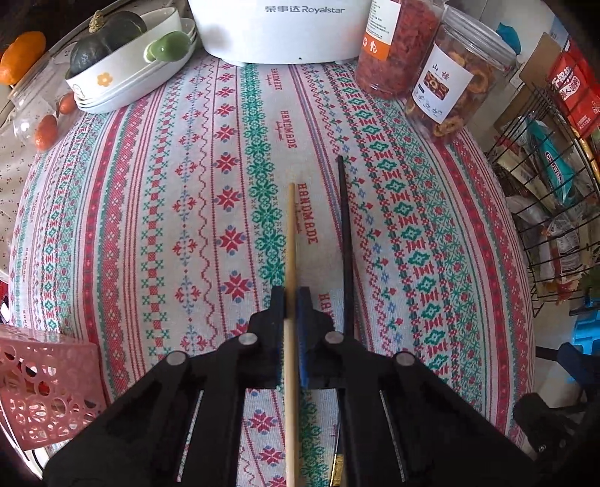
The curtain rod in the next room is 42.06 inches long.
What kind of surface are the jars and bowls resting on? They are resting on a table covered with a cloth.
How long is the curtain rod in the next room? 42.06 inches
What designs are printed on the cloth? It has stripes of red and green snowflake-like and geometric motifs.
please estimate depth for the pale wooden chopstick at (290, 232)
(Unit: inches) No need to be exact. Roughly 5 inches
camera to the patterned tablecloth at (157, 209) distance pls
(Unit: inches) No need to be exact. Roughly 6 inches
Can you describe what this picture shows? A black gripper is over a cloth-covered table with a pale stick and a dark stick, while jars, bowls, a white appliance and a pink basket sit around the edges.
